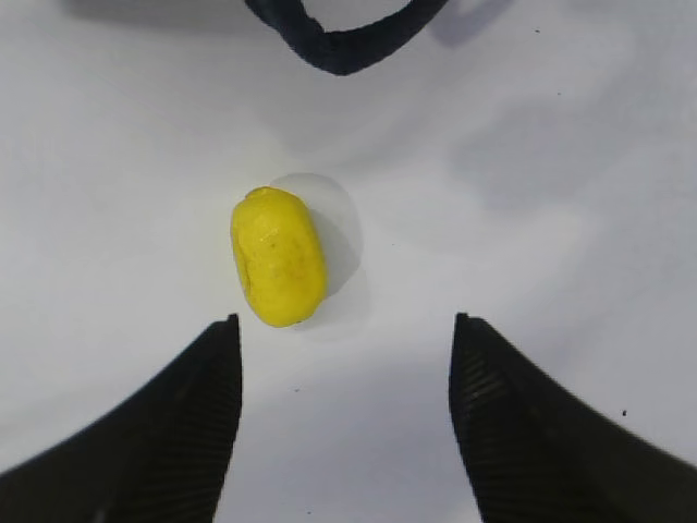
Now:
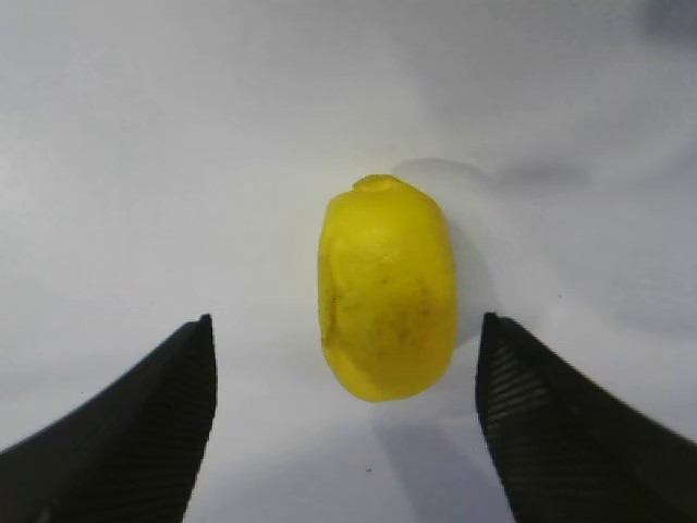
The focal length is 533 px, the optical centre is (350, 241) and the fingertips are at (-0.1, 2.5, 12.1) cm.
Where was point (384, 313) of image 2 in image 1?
[278, 263]
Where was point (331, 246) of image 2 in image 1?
[238, 233]
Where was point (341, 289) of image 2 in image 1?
[249, 256]
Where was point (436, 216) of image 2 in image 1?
[298, 204]
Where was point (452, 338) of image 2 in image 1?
[322, 272]
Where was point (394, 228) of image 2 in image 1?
[273, 214]
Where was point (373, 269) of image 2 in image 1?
[265, 239]
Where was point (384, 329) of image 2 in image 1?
[280, 273]
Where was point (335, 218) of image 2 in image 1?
[237, 216]
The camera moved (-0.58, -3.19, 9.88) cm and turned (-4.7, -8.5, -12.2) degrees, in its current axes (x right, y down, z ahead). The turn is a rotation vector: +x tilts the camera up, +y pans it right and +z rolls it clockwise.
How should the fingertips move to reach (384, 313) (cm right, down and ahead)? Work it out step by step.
In image 1: (278, 263)
Lens distortion: small
Corrected for the turn = (278, 263) rotated by (4.7, 8.5, 12.2) degrees = (359, 212)
Shift in y = 212 - 313 = -101 px
Pixels from centre = 212 - 241 = -29 px
Depth = (focal length * move down - pixels from centre * move ahead) / shift = (533 * (-3.19) - (-29) * 9.88) / (-101) = (-1700.27 - (-286.52)) / (-101) = -1413.75 / (-101) = 14.0 cm
Right of the camera = (x - centre x) * depth / focal length = (384 - 350) * 14.0 / 533 = 0.9 cm
Down from the camera = (y - centre y) * depth / focal length = (313 - 241) * 14.0 / 533 = 1.9 cm
Offset = (right, down, depth) - fingertips = (0.9, 1.9, 14.0) - (-0.1, 2.5, 12.1) = (1.0, -0.6, 1.9) cm
Between the fingers? no
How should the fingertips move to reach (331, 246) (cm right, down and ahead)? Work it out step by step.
In image 1: (238, 233)
Lens distortion: small
Corrected for the turn = (238, 233) rotated by (4.7, 8.5, 12.2) degrees = (326, 175)
Shift in y = 175 - 246 = -71 px
Pixels from centre = 175 - 241 = -66 px
Depth = (focal length * move down - pixels from centre * move ahead) / shift = (533 * (-3.19) - (-66) * 9.88) / (-71) = (-1700.27 - (-652.08)) / (-71) = -1048.19 / (-71) = 14.8 cm
Right of the camera = (x - centre x) * depth / focal length = (331 - 350) * 14.8 / 533 = -0.5 cm
Down from the camera = (y - centre y) * depth / focal length = (246 - 241) * 14.8 / 533 = 0.1 cm
Offset = (right, down, depth) - fingertips = (-0.5, 0.1, 14.8) - (-0.1, 2.5, 12.1) = (-0.4, -2.4, 2.7) cm
Between the fingers? no
